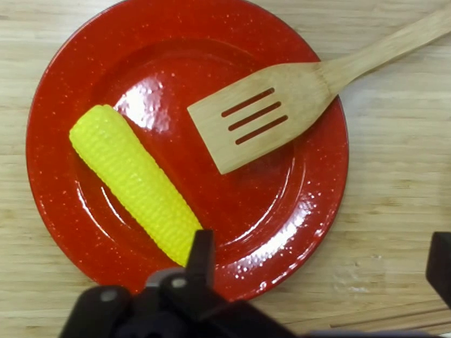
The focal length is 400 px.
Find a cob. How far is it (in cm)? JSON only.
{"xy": [138, 184], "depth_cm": 29.4}
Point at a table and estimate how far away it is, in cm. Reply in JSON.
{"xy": [391, 215], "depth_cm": 34.8}
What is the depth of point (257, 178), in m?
0.337
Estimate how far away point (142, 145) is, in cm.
30.8
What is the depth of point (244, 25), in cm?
31.0
